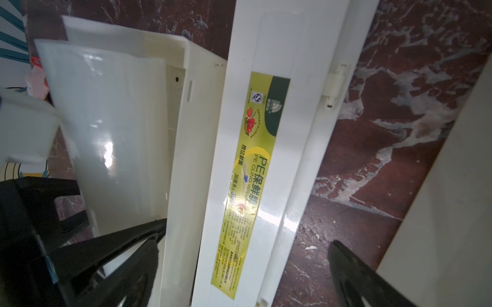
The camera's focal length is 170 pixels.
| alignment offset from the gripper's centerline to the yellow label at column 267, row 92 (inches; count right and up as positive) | (+0.7, +2.6) |
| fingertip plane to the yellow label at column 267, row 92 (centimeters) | 7.0 |
